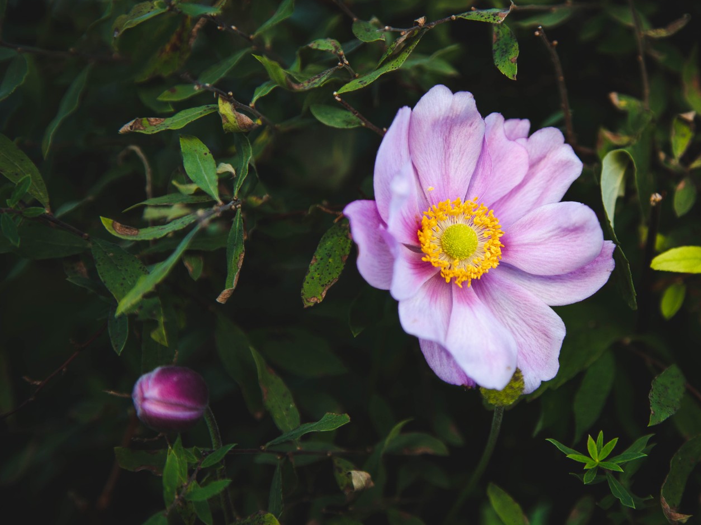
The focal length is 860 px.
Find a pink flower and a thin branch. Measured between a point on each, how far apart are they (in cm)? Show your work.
Pink flower: at (478, 238), depth ≈ 20.1 cm
Thin branch: at (636, 33), depth ≈ 22.0 cm
Offset in the image plane ≈ 6.7 cm
Depth offset = 22.0 - 20.1 = 1.9 cm
Distance = sqrt(offset in the image plane^2 + depth offset^2) = sqrt(6.7^2 + 1.9^2) = 7.0 cm
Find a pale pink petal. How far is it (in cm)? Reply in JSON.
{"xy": [526, 327], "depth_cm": 19.0}
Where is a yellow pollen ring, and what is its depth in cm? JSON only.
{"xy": [460, 239], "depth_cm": 19.5}
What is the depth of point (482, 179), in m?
0.196
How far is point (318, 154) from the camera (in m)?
0.243
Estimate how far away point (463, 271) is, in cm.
19.5
